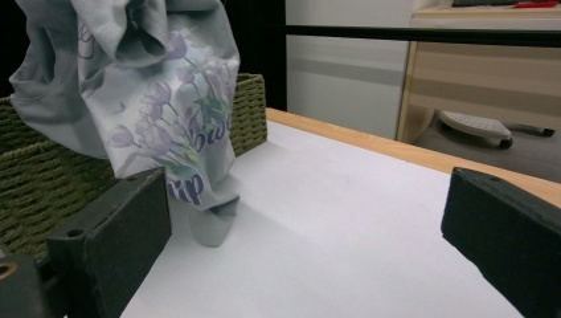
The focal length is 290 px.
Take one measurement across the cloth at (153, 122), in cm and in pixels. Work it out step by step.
Physical size ~ 20.3 cm
Edges: (25, 121), (229, 123)
Size in the image = sqrt((229 - 25)**2 + (123 - 121)**2) = 204 px
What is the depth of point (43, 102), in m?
0.282
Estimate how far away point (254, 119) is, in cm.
48.4
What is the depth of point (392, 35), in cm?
104.3
